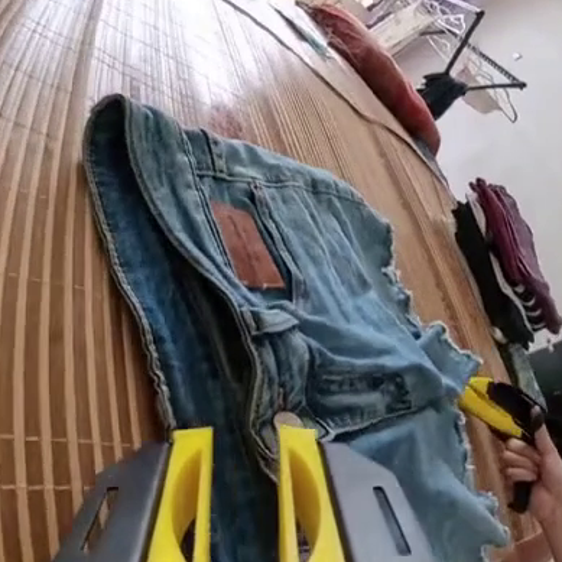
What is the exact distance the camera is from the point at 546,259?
3.400 meters

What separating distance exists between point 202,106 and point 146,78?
3.14 inches

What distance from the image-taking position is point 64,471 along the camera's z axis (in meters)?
0.166

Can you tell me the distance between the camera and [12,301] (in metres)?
0.197

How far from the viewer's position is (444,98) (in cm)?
333.2

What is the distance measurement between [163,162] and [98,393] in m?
0.186

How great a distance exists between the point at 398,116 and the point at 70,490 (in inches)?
78.62

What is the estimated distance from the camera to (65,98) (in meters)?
0.328

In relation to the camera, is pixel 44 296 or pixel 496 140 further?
pixel 496 140

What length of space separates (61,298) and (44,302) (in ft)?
0.039

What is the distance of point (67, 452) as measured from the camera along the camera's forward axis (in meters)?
0.173

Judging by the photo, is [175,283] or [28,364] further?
[175,283]

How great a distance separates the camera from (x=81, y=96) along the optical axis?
34.6 cm

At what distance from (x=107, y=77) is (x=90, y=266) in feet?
0.846

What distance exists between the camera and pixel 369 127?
1223mm

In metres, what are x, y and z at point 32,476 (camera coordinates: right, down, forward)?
(-0.118, 0.084, 0.153)

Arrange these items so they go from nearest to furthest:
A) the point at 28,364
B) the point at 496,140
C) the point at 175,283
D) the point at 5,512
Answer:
the point at 5,512
the point at 28,364
the point at 175,283
the point at 496,140

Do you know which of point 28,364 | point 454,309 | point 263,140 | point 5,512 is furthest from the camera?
point 454,309

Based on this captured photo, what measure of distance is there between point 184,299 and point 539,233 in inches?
161.40

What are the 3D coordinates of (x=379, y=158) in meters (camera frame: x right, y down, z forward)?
(0.253, -0.331, 1.080)

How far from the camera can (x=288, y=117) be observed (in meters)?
0.717

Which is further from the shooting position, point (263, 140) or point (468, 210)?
point (468, 210)

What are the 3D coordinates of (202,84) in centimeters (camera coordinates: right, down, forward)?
(-9.7, -27.4, 54.3)
